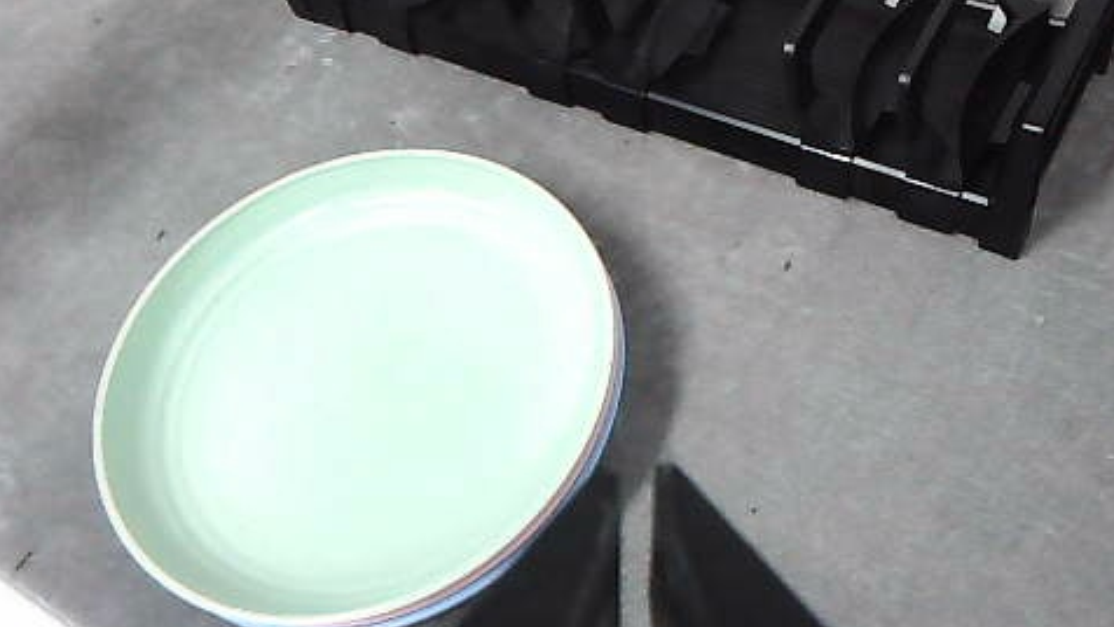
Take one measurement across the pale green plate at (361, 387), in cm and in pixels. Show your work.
Actual span ≈ 19.7 cm
Edges: (164, 584), (552, 197)
Apparent span = √((552 - 164)² + (584 - 197)²) = 548 px
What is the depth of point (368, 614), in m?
0.338
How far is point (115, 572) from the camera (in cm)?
41.5
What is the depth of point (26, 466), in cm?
44.9
